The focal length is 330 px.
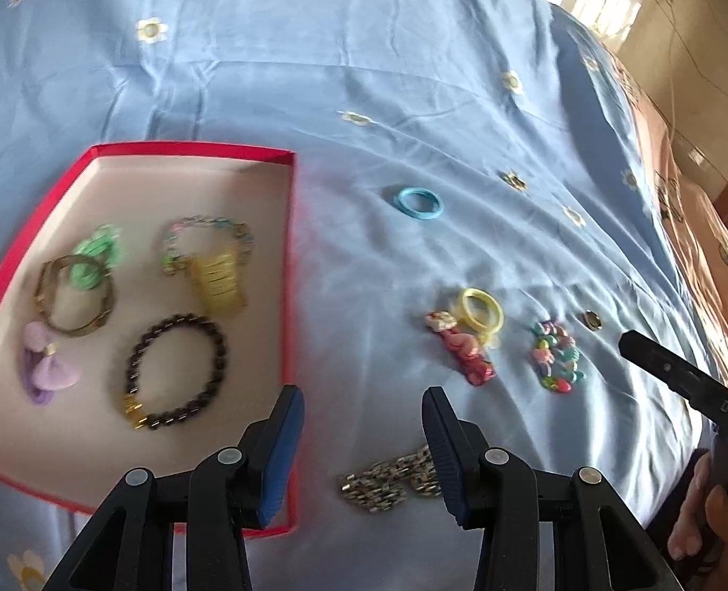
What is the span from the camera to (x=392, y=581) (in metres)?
0.108

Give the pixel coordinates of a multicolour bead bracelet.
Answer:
[555,354]

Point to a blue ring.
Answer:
[419, 203]

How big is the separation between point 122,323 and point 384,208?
22.1cm

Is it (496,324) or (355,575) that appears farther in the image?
(496,324)

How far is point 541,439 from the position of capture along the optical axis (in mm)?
168

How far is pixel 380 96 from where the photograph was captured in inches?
15.70

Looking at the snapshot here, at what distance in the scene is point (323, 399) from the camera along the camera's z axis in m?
0.163

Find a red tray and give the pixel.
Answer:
(292, 260)

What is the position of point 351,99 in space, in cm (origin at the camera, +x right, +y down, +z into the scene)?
(-1.7, -27.0, 39.2)

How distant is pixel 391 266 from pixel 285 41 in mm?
382

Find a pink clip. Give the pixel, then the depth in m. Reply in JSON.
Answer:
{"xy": [463, 352], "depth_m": 0.195}

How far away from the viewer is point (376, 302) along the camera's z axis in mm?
215

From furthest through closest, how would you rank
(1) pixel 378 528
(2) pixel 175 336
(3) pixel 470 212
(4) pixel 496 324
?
(3) pixel 470 212 > (4) pixel 496 324 > (2) pixel 175 336 > (1) pixel 378 528

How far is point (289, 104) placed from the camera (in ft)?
1.163

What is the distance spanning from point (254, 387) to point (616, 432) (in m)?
0.260

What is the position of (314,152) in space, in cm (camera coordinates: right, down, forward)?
(-4.7, -14.0, 29.5)

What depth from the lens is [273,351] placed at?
0.565 feet

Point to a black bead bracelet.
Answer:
(176,371)

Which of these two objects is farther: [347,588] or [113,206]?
[113,206]

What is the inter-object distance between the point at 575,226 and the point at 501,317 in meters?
0.268

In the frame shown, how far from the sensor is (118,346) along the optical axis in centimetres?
14.6

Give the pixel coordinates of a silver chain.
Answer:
(388,480)
